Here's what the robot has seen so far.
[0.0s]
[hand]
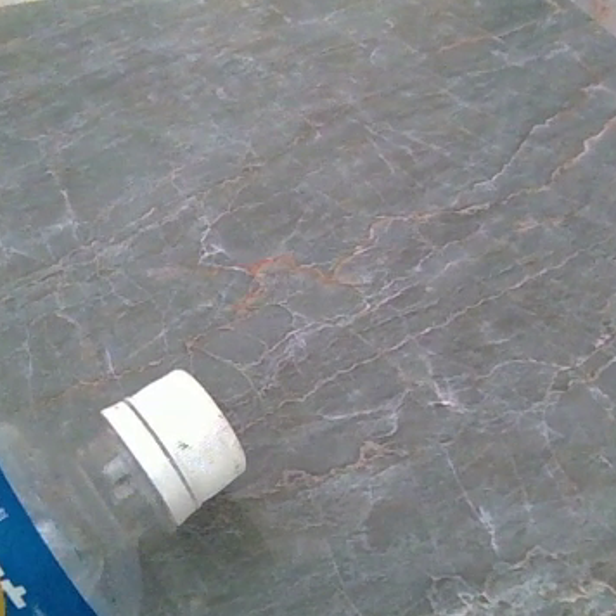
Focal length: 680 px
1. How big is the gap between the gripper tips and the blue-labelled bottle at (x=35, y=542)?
approx. 5.9 centimeters
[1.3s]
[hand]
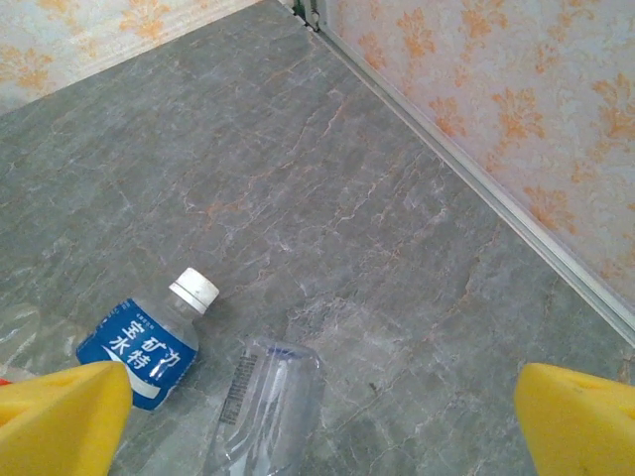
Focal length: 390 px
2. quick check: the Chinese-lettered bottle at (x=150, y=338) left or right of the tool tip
left
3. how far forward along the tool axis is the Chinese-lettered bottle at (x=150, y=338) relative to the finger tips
approx. 12.0 centimeters
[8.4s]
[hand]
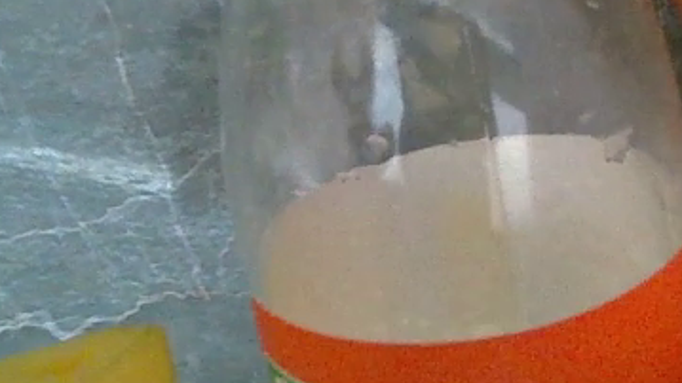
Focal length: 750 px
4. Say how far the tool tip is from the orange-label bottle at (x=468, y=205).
approx. 3.6 centimeters
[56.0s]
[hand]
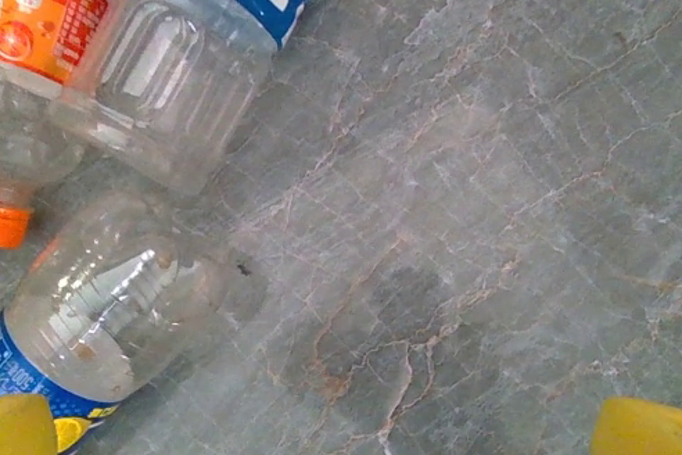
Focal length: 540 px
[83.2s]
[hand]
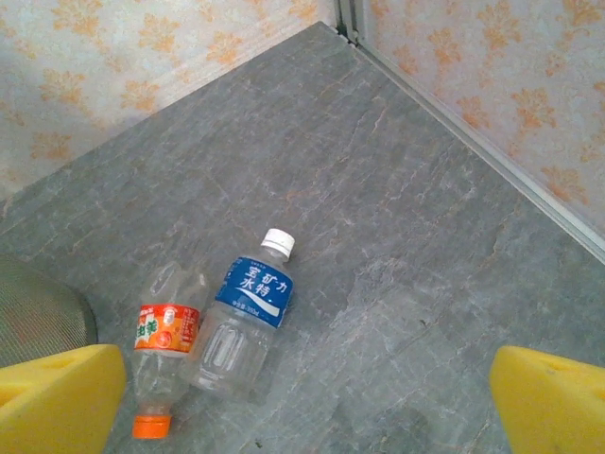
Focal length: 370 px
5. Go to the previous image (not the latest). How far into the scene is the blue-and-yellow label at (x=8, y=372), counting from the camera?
approx. 18.1 centimeters
